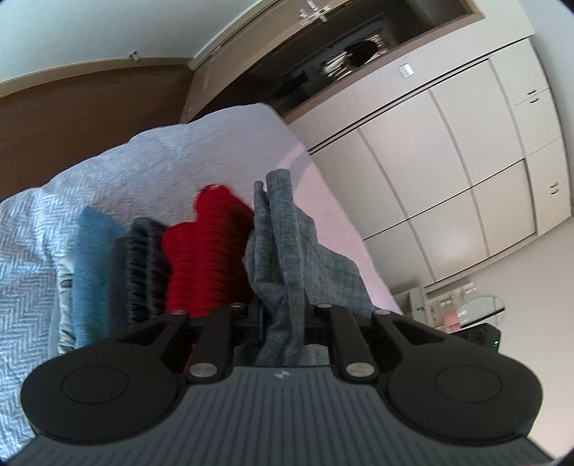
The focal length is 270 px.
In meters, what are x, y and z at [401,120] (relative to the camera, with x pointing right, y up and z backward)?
(0.793, 0.735, -1.539)

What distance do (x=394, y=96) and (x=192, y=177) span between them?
1.548 m

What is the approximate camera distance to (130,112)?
1.137 m

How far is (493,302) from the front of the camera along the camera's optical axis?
1.644 m

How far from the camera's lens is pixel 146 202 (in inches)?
13.99

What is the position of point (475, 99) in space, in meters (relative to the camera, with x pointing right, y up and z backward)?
(1.308, 0.892, -1.294)

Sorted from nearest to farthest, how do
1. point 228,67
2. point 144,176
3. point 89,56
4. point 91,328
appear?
1. point 91,328
2. point 144,176
3. point 89,56
4. point 228,67

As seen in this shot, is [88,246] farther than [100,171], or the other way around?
[100,171]

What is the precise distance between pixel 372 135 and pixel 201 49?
1.340m

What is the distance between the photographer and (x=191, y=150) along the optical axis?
505mm

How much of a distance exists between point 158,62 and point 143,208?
157.4cm

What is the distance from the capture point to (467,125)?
1.413 meters

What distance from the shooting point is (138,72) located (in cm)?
125.2

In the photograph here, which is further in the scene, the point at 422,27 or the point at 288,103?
the point at 288,103

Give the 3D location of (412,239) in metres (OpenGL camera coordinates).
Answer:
(1.071, -0.068, -2.011)

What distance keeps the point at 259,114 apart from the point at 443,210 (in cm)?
164.6

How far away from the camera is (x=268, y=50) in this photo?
3.407 feet

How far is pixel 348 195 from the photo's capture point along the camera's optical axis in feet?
6.255

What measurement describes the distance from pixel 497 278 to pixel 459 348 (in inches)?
99.73

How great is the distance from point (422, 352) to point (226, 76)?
4.847 ft

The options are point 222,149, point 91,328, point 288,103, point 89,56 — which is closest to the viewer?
point 91,328

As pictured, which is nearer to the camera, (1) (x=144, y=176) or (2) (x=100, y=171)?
(2) (x=100, y=171)

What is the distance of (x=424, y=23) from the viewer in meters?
1.762
